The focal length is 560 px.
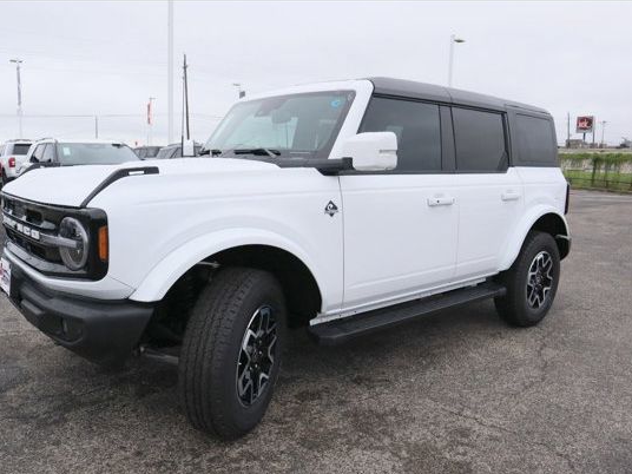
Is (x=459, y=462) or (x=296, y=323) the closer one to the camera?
(x=459, y=462)

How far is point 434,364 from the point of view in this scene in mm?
3876

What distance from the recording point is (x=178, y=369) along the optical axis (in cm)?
254

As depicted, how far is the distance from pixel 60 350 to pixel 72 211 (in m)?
1.85

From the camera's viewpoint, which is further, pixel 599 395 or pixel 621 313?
pixel 621 313

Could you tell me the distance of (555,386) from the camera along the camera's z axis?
3.56 metres

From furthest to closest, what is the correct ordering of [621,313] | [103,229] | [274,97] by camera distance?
[621,313]
[274,97]
[103,229]

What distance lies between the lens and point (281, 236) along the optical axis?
9.32ft

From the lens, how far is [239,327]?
259 centimetres

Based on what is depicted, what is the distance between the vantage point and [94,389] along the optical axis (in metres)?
3.27

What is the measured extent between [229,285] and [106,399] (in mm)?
1156

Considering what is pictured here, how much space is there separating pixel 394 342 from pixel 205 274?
1.96 meters

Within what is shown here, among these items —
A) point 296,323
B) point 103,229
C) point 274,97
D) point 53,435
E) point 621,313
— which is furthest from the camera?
point 621,313

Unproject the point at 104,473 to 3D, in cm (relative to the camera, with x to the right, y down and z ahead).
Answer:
(-94, 105, 244)

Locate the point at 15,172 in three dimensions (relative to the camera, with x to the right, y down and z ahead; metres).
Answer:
(-7.62, -1.63, 14.07)

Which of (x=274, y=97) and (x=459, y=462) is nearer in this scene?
(x=459, y=462)

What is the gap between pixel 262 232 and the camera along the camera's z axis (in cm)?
275

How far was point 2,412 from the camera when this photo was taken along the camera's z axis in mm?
2967

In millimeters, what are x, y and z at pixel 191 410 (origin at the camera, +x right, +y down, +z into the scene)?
(-579, 809, 2572)

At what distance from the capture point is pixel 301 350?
409cm

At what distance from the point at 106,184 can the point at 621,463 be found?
269 centimetres

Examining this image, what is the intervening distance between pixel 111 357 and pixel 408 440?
1511 millimetres

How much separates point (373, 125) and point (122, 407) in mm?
2203
